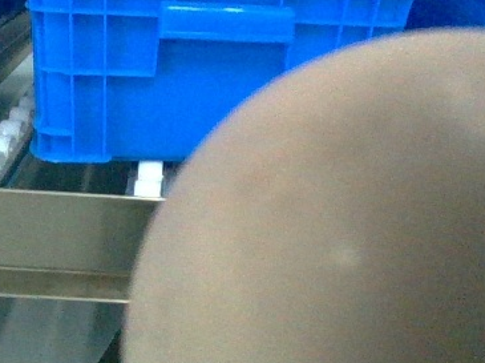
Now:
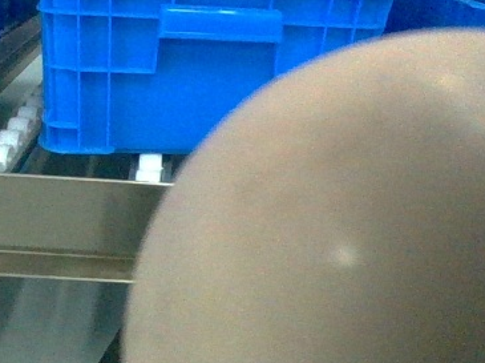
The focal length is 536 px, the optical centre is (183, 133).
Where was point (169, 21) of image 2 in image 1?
[170, 20]
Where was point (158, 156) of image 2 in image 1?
[159, 163]
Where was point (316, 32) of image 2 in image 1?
[331, 31]
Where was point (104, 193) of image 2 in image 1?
[97, 208]
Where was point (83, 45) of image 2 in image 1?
[76, 46]
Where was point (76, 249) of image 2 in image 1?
[70, 267]
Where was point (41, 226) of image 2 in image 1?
[32, 244]
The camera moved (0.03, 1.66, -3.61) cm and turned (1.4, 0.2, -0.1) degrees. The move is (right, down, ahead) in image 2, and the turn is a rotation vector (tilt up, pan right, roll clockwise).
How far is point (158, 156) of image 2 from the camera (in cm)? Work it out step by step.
Match in image 1: (159, 163)
Lens distortion: small
Without the rotation = (159, 163) rotated by (-1.4, -0.2, 0.1) degrees = (157, 176)
Parallax in y = 176 - 156 = 20 px
Pixels from centre = 176 - 133 = 43 px
Depth = (focal length × move down - pixels from centre × move ahead) / parallax = (536 × 1.66 - 43 × (-3.61)) / 20 = (889.76 - (-155.23)) / 20 = 1044.99 / 20 = 52.2 cm
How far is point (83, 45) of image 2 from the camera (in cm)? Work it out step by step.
Match in image 1: (76, 46)
Lens distortion: small
Without the rotation = (76, 46) rotated by (-1.4, -0.2, 0.1) degrees = (75, 59)
Parallax in y = 59 - 45 = 14 px
Pixels from centre = 59 - 133 = -74 px
Depth = (focal length × move down - pixels from centre × move ahead) / parallax = (536 × 1.66 - (-74) × (-3.61)) / 14 = (889.76 - 267.14) / 14 = 622.62 / 14 = 44.5 cm
